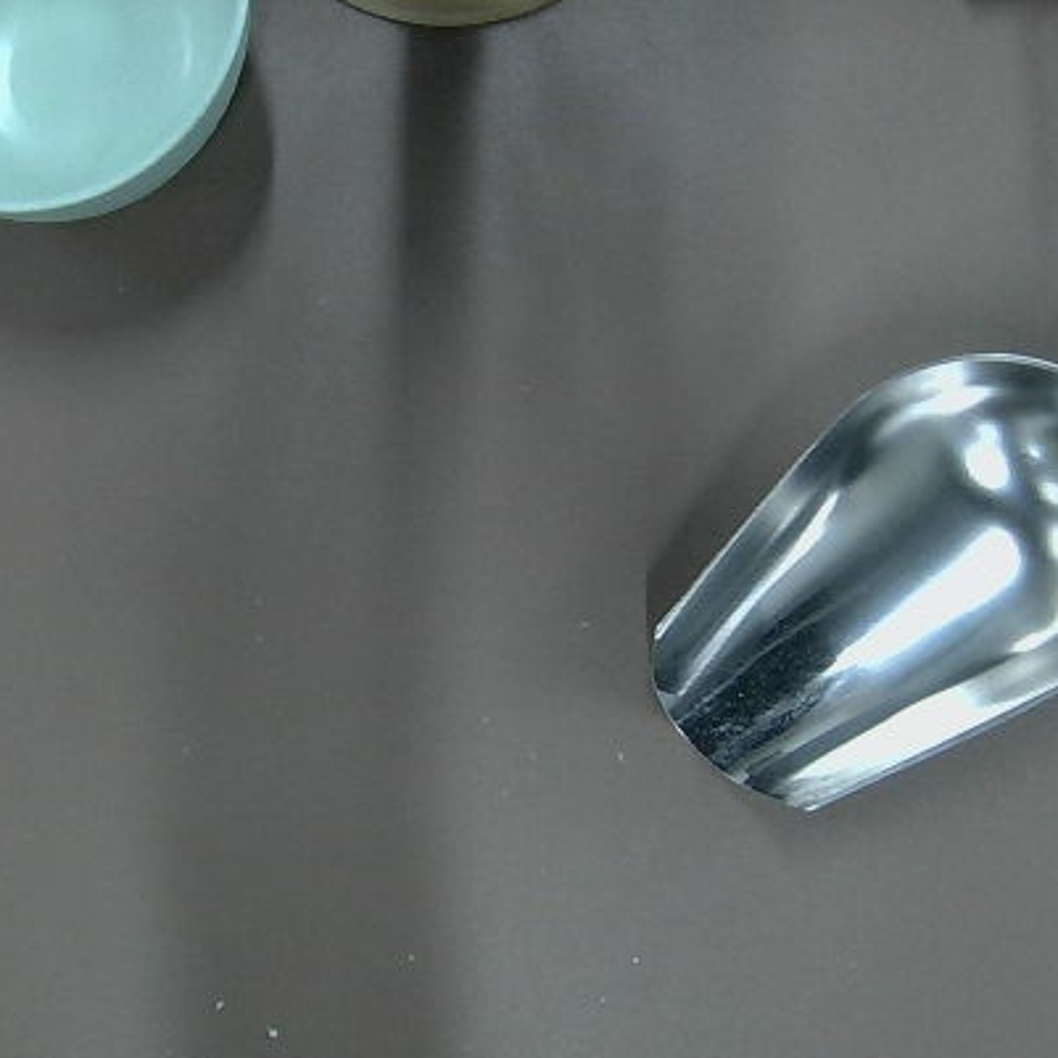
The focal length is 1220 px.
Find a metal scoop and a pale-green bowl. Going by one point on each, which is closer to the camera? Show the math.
Metal scoop: pixel (919, 587), depth ≈ 35.1 cm
Pale-green bowl: pixel (35, 56), depth ≈ 40.8 cm
Depths: 35.1 < 40.8
Closer: metal scoop
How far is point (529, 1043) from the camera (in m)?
0.38
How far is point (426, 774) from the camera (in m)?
0.39
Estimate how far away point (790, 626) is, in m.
0.36
